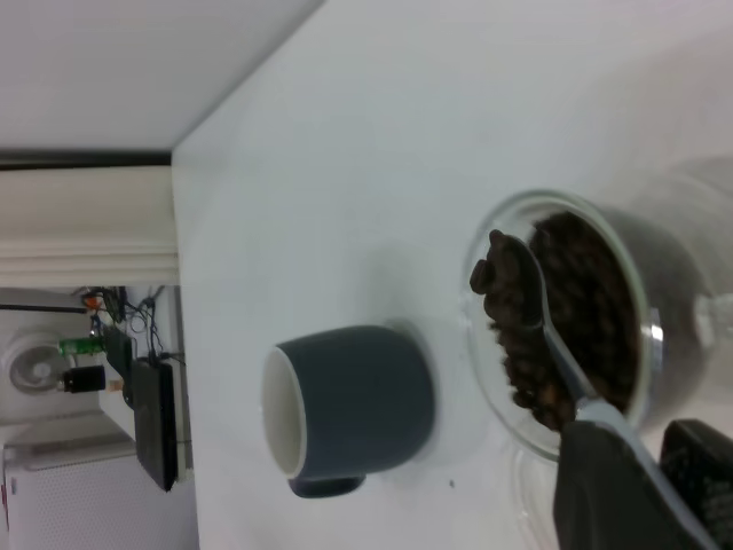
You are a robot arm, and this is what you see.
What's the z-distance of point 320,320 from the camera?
22.7 in
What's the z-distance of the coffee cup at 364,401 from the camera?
15.8 in
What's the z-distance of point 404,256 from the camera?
17.7 in
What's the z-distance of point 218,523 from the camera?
36.2 in
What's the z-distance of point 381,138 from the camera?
18.3 in
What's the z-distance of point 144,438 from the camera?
62.8 in
